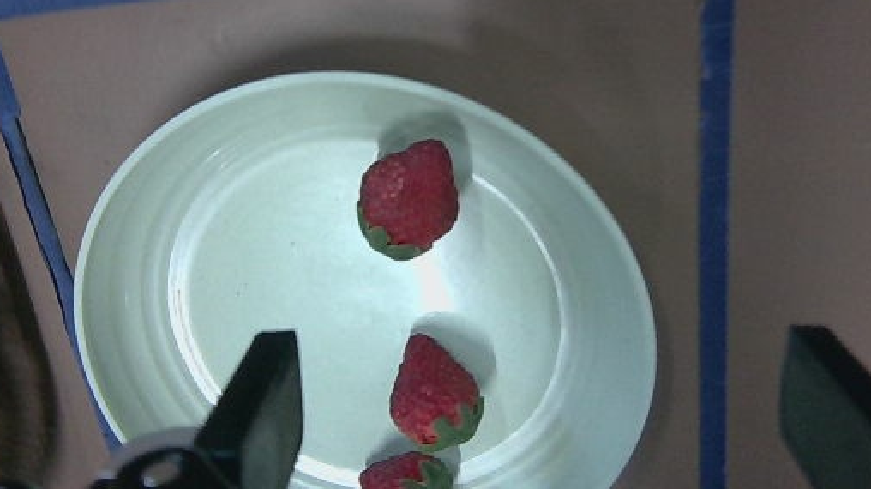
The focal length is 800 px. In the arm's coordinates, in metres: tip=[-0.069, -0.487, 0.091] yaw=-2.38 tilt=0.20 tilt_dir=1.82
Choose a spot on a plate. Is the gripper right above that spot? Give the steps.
Plate: pixel (222, 237)
Where the gripper would land: (555, 172)
Error right in the picture ≈ -0.114 m
Error up in the picture ≈ -0.032 m
Picture right, in the arm's axes = (cos(yaw), sin(yaw)) = (cos(-2.38), sin(-2.38)) = (-0.724, -0.690)
Picture up, in the arm's axes = (-sin(yaw), cos(yaw)) = (0.690, -0.724)
Move = error right * picture right + error up * picture up = -0.114 * (-0.724, -0.690) + (-0.032) * (0.690, -0.724) = (0.060, 0.102) m
Goal = tip + move = (-0.069, -0.487) + (0.060, 0.102) = (-0.009, -0.385) m
Length of the move = sqrt(0.060^2 + 0.102^2) = 0.118 m
Lined up (within 0.02 m)? 0.118 >= 0.02, so no
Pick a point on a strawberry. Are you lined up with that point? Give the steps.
Strawberry: pixel (408, 206)
Where the gripper would land: (555, 172)
Error right in the picture ≈ -0.043 m
Error up in the picture ≈ -0.007 m
Picture right, in the arm's axes = (cos(yaw), sin(yaw)) = (cos(-2.38), sin(-2.38)) = (-0.724, -0.690)
Picture up, in the arm's axes = (-sin(yaw), cos(yaw)) = (0.690, -0.724)
Move = error right * picture right + error up * picture up = -0.043 * (-0.724, -0.690) + (-0.007) * (0.690, -0.724) = (0.026, 0.035) m
Goal = tip + move = (-0.069, -0.487) + (0.026, 0.035) = (-0.043, -0.452) m
Length of the move = sqrt(0.026^2 + 0.035^2) = 0.044 m
Lined up (within 0.02 m)? 0.044 >= 0.02, so no
